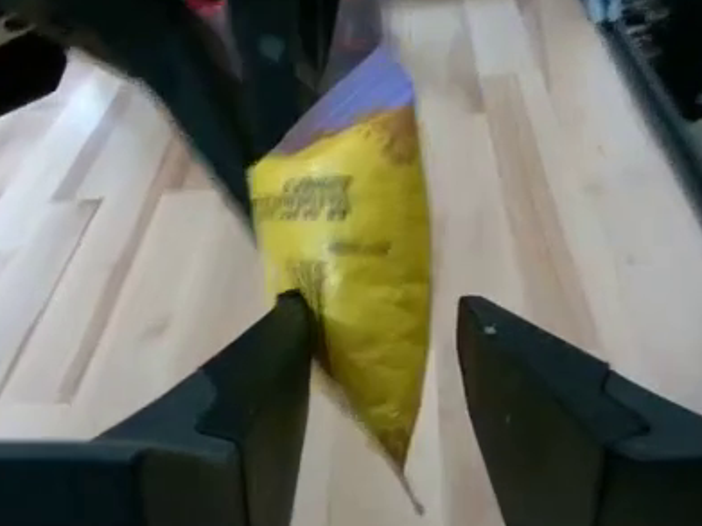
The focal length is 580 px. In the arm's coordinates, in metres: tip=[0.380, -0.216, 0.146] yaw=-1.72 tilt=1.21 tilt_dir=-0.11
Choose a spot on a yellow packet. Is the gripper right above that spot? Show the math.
Yellow packet: pixel (338, 180)
Going straight down, the gripper lands at: (387, 320)
Error right in the picture ≈ -0.007 m
Error up in the picture ≈ 0.010 m
Picture right, in the arm's axes = (cos(yaw), sin(yaw)) = (cos(-1.72), sin(-1.72)) = (-0.149, -0.989)
Picture up, in the arm's axes = (-sin(yaw), cos(yaw)) = (0.989, -0.149)
Move = error right · picture right + error up · picture up = -0.007 · (-0.149, -0.989) + 0.010 · (0.989, -0.149) = (0.011, 0.005) m
Goal = tip + move = (0.380, -0.216) + (0.011, 0.005) = (0.391, -0.211) m
Length of the move = √(0.011² + 0.005²) = 0.012 m
Lined up (within 0.02 m)? 0.012 < 0.02, so yes
